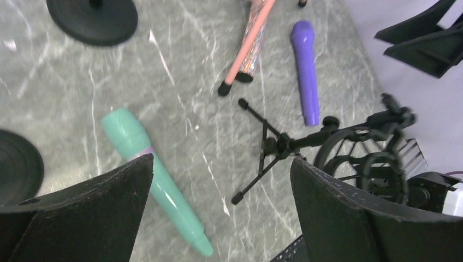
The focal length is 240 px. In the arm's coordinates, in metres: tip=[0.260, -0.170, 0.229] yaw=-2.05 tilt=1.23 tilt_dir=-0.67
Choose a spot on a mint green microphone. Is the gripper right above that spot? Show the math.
Mint green microphone: at (124, 130)
Where the gripper would land: (158, 181)
Offset right in the image ≈ -0.049 m
Offset up in the image ≈ 0.059 m
Image right, in the arm's axes = (cos(yaw), sin(yaw)) = (cos(-2.05), sin(-2.05)) = (-0.461, -0.887)
Image up, in the arm's axes = (-sin(yaw), cos(yaw)) = (0.887, -0.461)
Move = offset right × image right + offset up × image up = -0.049 × (-0.461, -0.887) + 0.059 × (0.887, -0.461) = (0.075, 0.016) m
New position = tip + move = (0.260, -0.170) + (0.075, 0.016) = (0.335, -0.154) m
Length of the move = √(0.075² + 0.016²) = 0.077 m
Lined up (within 0.02 m)? 0.077 ≥ 0.02, so no
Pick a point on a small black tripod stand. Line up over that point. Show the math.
Small black tripod stand: at (283, 147)
Where the gripper would land: (158, 181)
Offset right in the image ≈ 0.168 m
Offset up in the image ≈ 0.057 m
Image right, in the arm's axes = (cos(yaw), sin(yaw)) = (cos(-2.05), sin(-2.05)) = (-0.461, -0.887)
Image up, in the arm's axes = (-sin(yaw), cos(yaw)) = (0.887, -0.461)
Move = offset right × image right + offset up × image up = 0.168 × (-0.461, -0.887) + 0.057 × (0.887, -0.461) = (-0.027, -0.175) m
New position = tip + move = (0.260, -0.170) + (-0.027, -0.175) = (0.233, -0.345) m
Length of the move = √((-0.027)² + (-0.175)²) = 0.177 m
Lined up before the move (within 0.02 m)? 0.177 ≥ 0.02, so no
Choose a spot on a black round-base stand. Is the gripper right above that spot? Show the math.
Black round-base stand: at (99, 21)
Where the gripper would land: (158, 181)
Offset right in the image ≈ -0.103 m
Offset up in the image ≈ 0.218 m
Image right, in the arm's axes = (cos(yaw), sin(yaw)) = (cos(-2.05), sin(-2.05)) = (-0.461, -0.887)
Image up, in the arm's axes = (-sin(yaw), cos(yaw)) = (0.887, -0.461)
Move = offset right × image right + offset up × image up = -0.103 × (-0.461, -0.887) + 0.218 × (0.887, -0.461) = (0.241, -0.009) m
New position = tip + move = (0.260, -0.170) + (0.241, -0.009) = (0.501, -0.179) m
Length of the move = √(0.241² + (-0.009)²) = 0.241 m
Lined up (within 0.02 m)? 0.241 ≥ 0.02, so no
